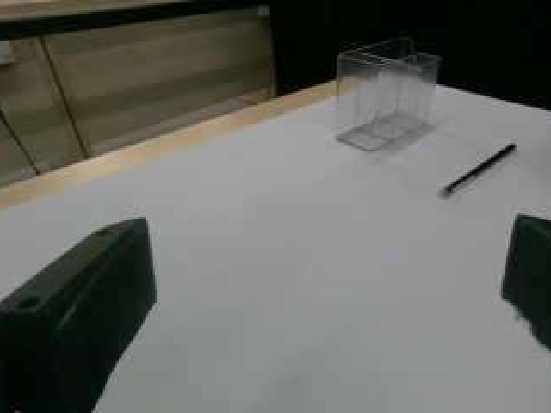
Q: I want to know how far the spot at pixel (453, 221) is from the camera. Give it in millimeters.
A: Roughly 320mm.
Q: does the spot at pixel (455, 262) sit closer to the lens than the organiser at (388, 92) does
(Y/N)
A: Y
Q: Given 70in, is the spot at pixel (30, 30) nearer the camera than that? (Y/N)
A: Y
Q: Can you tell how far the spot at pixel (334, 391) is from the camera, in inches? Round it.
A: Roughly 8in.
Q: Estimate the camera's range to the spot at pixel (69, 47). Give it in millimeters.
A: Around 1291mm.
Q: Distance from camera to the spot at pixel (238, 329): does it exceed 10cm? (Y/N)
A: Y
